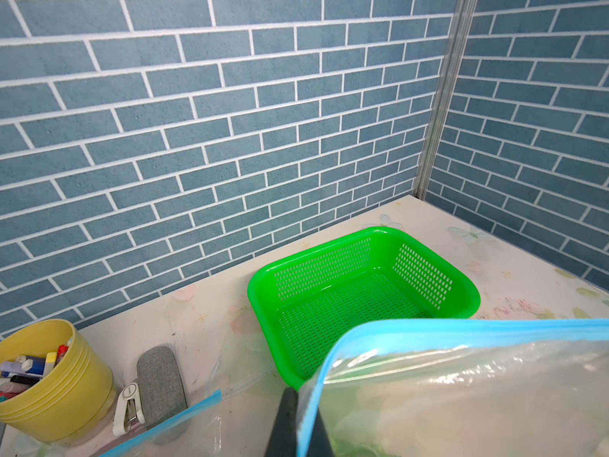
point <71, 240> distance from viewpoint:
18in
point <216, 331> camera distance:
20in
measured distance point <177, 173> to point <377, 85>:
20in
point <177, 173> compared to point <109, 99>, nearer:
Point <109, 99>
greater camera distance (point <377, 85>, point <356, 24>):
Point <377, 85>
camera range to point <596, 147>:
22in
